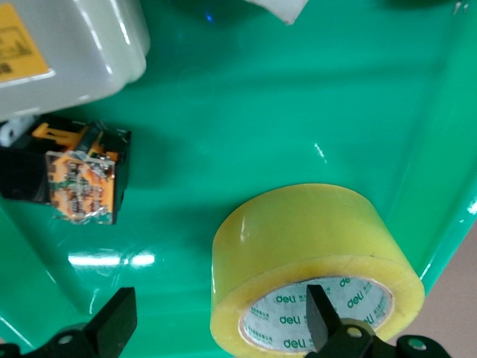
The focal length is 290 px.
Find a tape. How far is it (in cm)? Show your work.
Location: (295, 236)
Endpoints: (212, 287), (400, 250)
Size in the image = sqrt((400 - 212)^2 + (287 - 250)^2) = 192 px
True size: about 9.4 cm
Depth = focal length * true size / size in the image = 290 * 9.4 / 192 = 14.2 cm
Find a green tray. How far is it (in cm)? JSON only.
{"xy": [352, 97], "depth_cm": 12.8}
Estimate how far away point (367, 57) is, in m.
0.12
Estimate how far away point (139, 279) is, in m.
0.20
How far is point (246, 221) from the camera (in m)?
0.15
